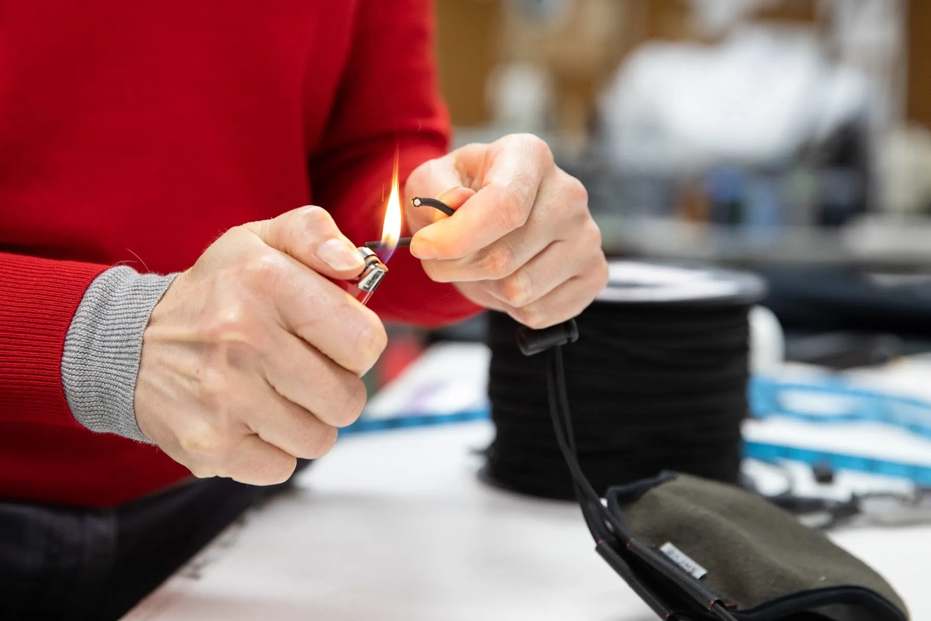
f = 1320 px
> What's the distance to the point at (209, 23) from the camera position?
The camera is 75.8 cm from the point at (209, 23).
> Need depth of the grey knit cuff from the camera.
57.0 cm.
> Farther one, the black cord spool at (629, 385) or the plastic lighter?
The black cord spool sits farther back.
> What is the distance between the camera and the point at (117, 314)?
It's 57.4 cm away.
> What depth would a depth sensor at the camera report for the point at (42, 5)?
I'd say 69.3 cm.
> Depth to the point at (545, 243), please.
Around 65.5 cm.
